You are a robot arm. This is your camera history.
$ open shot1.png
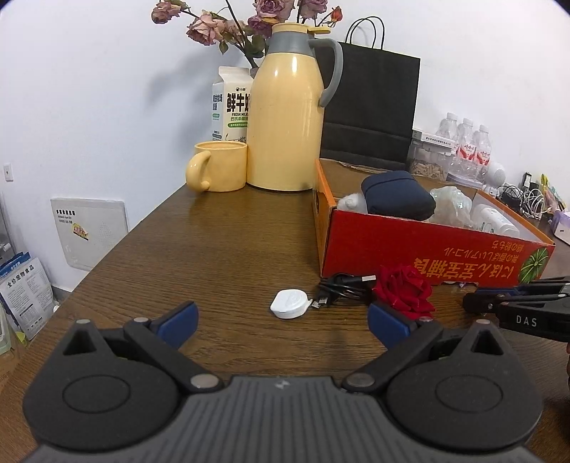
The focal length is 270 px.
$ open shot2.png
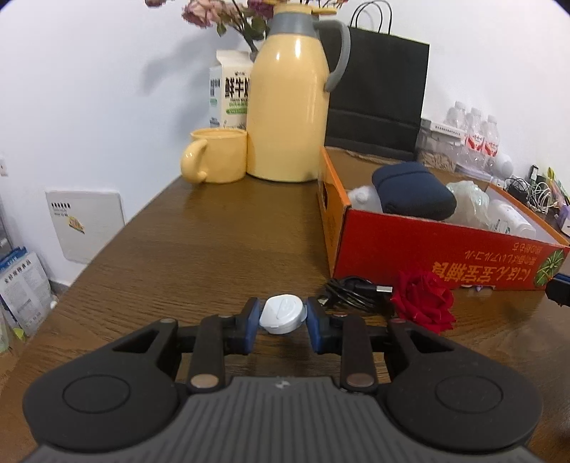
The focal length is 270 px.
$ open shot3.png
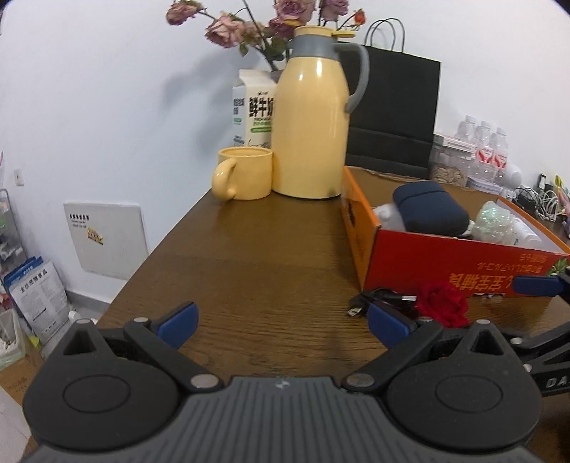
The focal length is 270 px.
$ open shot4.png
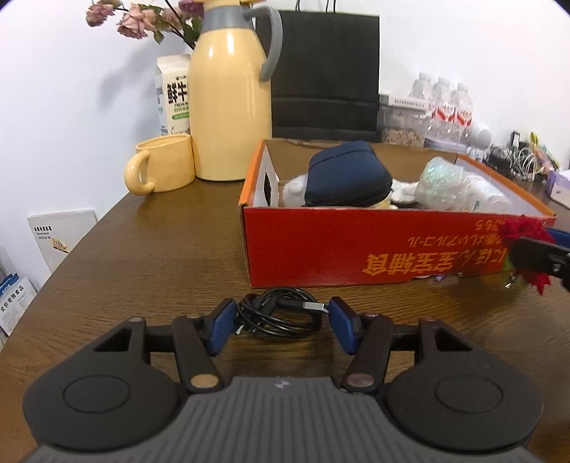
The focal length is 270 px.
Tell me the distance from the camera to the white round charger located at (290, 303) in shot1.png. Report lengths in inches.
about 8in
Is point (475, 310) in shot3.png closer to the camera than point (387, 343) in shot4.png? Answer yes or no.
no
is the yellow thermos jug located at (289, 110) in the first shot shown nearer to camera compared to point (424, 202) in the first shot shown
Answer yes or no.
no
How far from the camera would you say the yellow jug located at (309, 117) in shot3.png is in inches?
about 16in
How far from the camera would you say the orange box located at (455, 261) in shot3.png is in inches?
about 8in
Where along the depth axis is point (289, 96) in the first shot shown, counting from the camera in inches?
about 16in
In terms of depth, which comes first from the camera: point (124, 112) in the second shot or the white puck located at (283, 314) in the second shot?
the white puck located at (283, 314) in the second shot
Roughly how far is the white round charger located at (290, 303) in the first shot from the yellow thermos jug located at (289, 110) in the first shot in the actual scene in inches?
about 13in
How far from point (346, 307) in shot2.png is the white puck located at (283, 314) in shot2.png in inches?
about 3in
